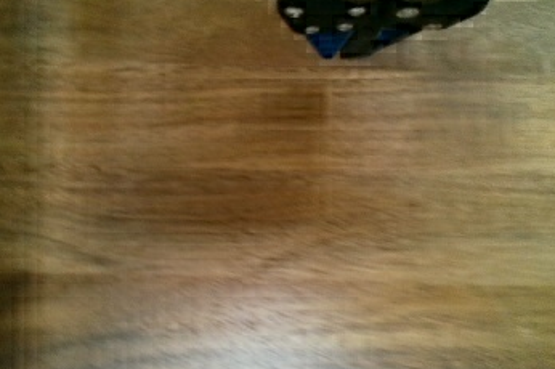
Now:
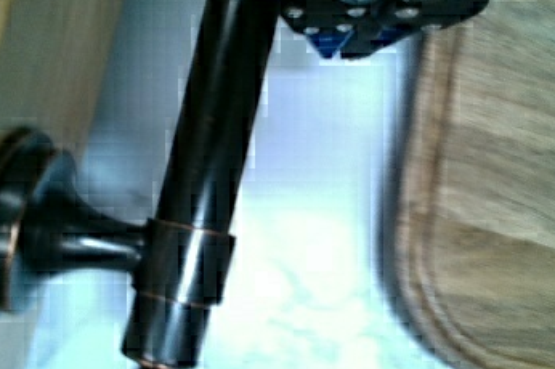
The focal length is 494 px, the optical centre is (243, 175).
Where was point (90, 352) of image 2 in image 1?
out of view
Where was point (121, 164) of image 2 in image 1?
out of view
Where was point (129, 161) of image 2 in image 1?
out of view
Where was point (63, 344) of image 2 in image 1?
out of view
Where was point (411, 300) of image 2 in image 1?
out of view
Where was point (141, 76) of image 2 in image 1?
out of view
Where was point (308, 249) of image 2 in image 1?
out of view
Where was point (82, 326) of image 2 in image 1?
out of view
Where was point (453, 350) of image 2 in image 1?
out of view
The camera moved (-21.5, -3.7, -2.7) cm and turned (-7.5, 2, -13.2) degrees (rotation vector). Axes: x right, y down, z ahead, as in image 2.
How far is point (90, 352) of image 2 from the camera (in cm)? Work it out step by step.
Match in image 1: out of view, so can't triangulate
Estimated depth ~ 21.3 cm
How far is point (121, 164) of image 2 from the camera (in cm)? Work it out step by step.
Match in image 1: out of view, so can't triangulate
Estimated depth ~ 22.1 cm
